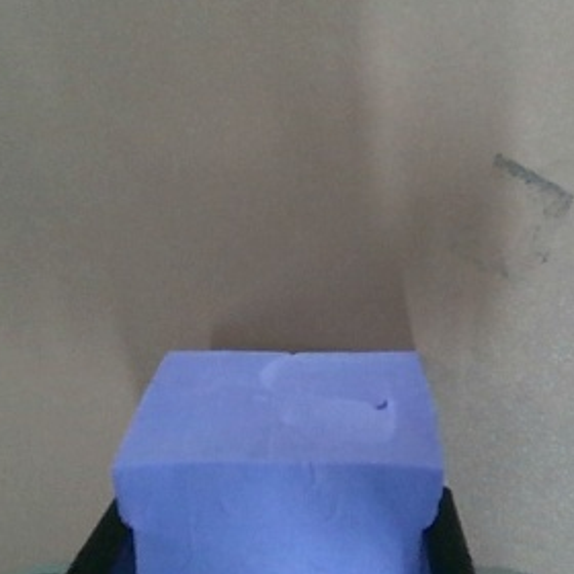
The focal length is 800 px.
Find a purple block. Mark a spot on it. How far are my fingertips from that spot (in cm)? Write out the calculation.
Where the fingertips would meet: pixel (284, 557), depth: about 16.4 cm
Purple block: pixel (279, 474), depth: about 13.3 cm
Ahead = object depth - fingertip depth = 13.3 - 16.4 = -3.1 cm
Right of the fingertips: about 0.1 cm
Down from the fingertips: about -2.6 cm
Straight-line distance = sqrt(ahead^2 + right^2 + down^2) = sqrt((-3.1)^2 + 0.1^2 + (-2.6)^2) = 4.0 cm
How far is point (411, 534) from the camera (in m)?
0.134
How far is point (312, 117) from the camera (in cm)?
18.1
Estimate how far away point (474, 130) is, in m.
0.177
